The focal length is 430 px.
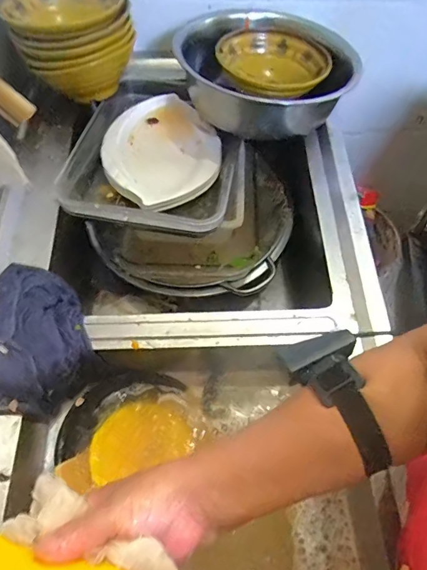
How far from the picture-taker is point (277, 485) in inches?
12.47

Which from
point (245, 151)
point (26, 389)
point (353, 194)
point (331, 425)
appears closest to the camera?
point (331, 425)

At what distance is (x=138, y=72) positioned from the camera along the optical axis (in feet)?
3.046

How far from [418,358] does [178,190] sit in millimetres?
469

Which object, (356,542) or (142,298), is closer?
(356,542)

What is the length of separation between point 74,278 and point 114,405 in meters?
0.291

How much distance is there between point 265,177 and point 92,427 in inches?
20.20

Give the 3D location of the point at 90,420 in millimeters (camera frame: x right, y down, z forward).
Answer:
(-182, 200, 632)

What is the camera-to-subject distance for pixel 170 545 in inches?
12.35

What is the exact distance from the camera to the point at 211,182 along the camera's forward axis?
2.249 ft

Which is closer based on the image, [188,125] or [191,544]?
[191,544]

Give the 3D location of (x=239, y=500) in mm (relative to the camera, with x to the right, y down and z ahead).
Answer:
(19, 159, 318)

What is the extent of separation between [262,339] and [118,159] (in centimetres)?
38.9

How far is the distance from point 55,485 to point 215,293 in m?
0.450

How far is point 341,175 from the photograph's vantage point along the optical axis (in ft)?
2.301

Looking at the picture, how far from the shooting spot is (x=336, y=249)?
65.8 cm

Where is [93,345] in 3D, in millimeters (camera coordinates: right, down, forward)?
(-158, 81, 567)

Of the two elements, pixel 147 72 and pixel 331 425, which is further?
pixel 147 72

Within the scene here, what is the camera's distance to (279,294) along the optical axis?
0.854 meters

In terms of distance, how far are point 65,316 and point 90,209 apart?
0.172m

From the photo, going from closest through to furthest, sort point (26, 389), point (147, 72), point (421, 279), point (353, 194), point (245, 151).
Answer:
point (26, 389), point (353, 194), point (245, 151), point (147, 72), point (421, 279)

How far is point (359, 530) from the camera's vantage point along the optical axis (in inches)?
22.42

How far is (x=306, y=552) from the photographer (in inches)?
21.92
